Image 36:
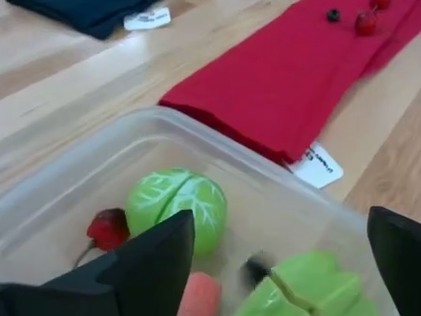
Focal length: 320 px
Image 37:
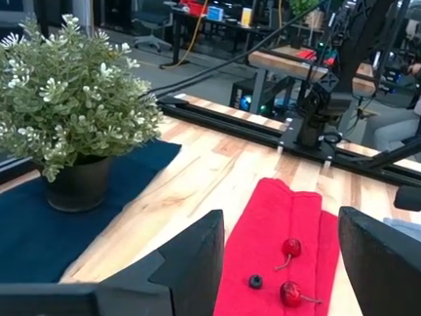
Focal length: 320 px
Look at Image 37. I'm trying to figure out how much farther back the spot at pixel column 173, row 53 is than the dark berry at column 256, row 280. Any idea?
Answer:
4293 millimetres
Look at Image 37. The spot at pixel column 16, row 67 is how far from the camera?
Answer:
312 millimetres
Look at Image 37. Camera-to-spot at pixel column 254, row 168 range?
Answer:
607 millimetres
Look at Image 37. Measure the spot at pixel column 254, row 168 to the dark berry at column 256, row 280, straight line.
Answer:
286 millimetres
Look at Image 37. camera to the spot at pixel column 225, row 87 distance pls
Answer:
3977 millimetres
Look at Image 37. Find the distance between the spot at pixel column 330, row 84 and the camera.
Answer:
607 millimetres
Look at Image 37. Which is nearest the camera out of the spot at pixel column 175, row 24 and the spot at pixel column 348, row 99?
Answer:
The spot at pixel column 348, row 99
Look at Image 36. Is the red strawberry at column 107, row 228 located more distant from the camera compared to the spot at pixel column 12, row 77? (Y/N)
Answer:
N
